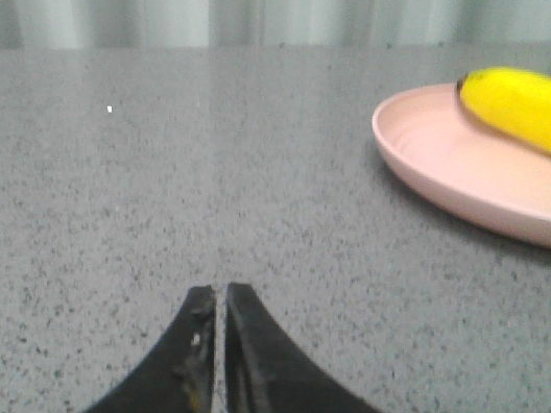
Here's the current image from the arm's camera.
Would the gripper have to move left or right to meet the pink plate at [452, 164]? Answer: Right
What forward advance puts the fingertips level with the pink plate at [452, 164], in centimeters? Roughly is fine. Answer: 21 centimeters
